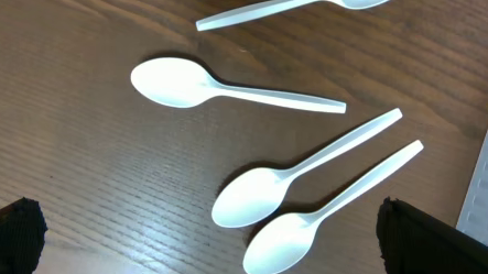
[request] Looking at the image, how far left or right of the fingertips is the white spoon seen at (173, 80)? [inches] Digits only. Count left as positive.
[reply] 1.0
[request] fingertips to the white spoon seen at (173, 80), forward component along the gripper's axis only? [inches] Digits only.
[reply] 7.2
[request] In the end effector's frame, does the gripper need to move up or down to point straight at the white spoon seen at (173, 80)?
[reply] down
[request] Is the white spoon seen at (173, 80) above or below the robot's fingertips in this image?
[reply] above
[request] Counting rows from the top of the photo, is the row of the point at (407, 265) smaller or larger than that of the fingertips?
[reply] larger
